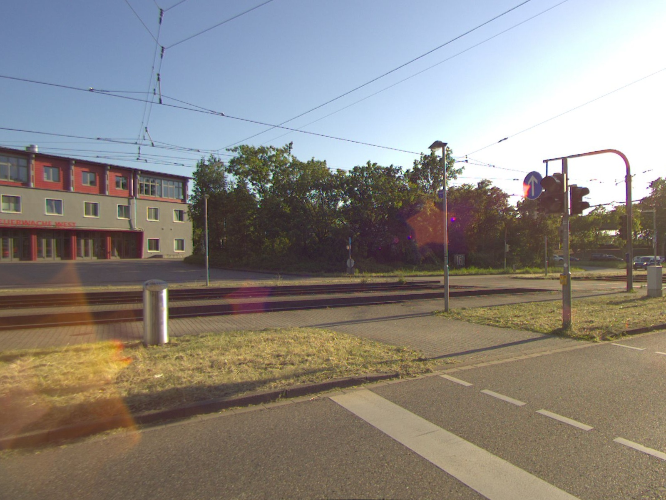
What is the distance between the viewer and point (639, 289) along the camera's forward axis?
663 inches

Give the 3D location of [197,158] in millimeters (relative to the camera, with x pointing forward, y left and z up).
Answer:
(47612, 15272, 9936)

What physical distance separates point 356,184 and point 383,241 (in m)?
7.09

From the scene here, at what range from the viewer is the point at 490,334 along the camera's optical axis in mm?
7490

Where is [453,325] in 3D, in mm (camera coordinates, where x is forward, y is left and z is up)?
(8433, -2536, -1512)

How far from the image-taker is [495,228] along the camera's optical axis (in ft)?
199

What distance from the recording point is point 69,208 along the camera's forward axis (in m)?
52.4

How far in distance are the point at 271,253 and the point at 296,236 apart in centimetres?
306

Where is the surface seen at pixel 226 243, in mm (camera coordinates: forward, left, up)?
(50028, 12643, 805)

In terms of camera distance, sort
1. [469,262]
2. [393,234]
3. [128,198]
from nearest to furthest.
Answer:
1. [393,234]
2. [469,262]
3. [128,198]

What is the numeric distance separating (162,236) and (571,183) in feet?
201

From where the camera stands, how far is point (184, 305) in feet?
41.8

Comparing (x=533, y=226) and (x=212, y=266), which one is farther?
(x=533, y=226)

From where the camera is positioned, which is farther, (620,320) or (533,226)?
(533,226)

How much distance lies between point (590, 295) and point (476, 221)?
139 ft

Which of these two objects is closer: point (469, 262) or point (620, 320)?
point (620, 320)

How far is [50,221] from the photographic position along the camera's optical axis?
50783mm

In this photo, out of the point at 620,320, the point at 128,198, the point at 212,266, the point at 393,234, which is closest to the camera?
the point at 620,320

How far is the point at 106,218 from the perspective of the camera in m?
55.7

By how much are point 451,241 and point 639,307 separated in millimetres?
42604

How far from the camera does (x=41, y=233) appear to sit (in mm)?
50411

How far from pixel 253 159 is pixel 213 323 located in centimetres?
4346

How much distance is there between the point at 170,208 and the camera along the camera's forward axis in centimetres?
6274
